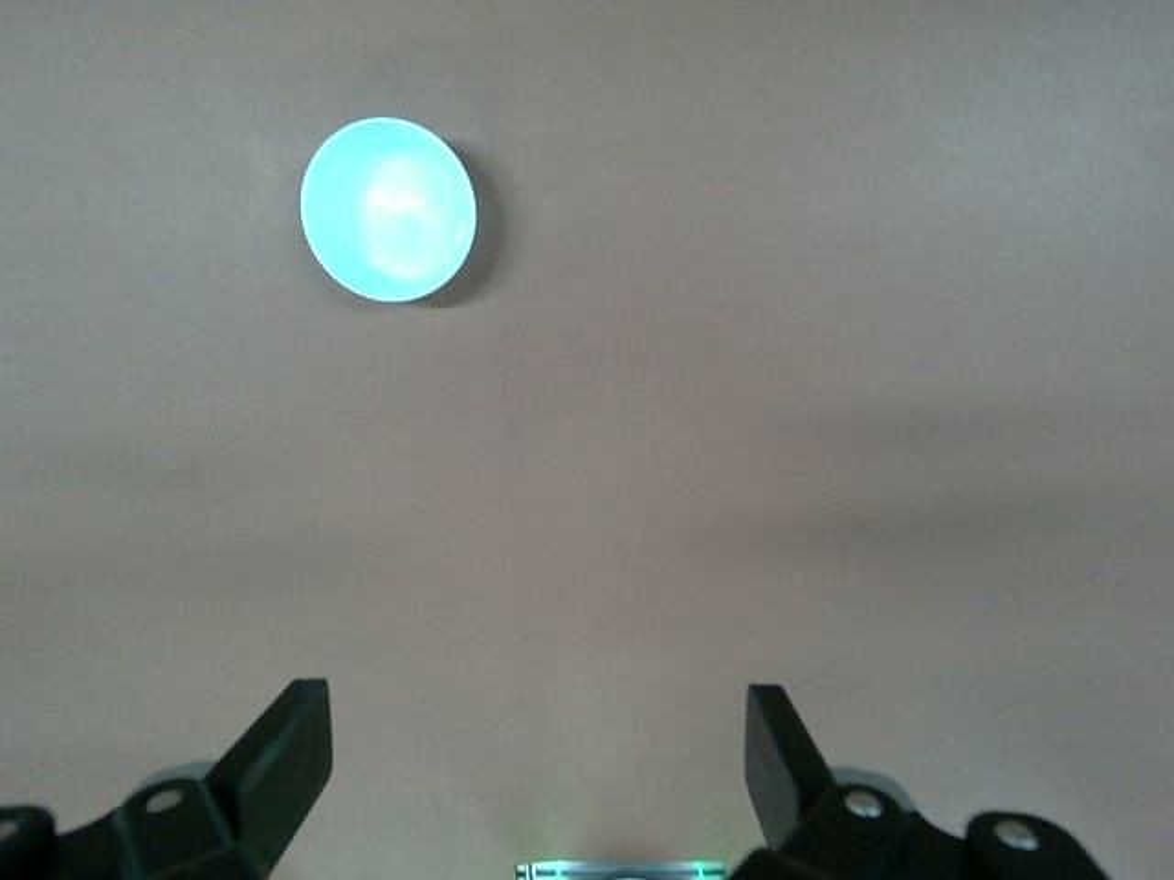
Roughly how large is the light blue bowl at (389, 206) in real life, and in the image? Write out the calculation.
Real span ≈ 12.1 cm
Opposite edges: (388, 120), (388, 301)
Span in pixels = 301 − 120 = 181 px
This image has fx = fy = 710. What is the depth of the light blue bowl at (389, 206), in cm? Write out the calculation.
Distance from the camera = focal length × real span / span in pixels = 710 × 12.1 / 181 = 47.5 cm
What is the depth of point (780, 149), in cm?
50.4
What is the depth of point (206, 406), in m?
0.56
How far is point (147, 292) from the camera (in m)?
0.54
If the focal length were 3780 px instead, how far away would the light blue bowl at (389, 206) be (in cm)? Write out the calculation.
Distance from the camera = focal length × real span / span in pixels = 3780 × 12.1 / 181 = 252.7 cm
